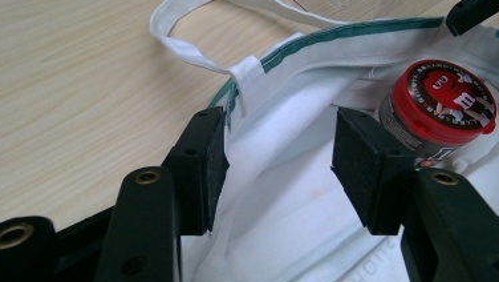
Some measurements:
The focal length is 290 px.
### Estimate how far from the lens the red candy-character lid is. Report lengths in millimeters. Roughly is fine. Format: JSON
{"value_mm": 190}

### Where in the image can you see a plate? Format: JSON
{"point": null}

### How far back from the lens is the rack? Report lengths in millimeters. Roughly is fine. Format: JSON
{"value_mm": null}

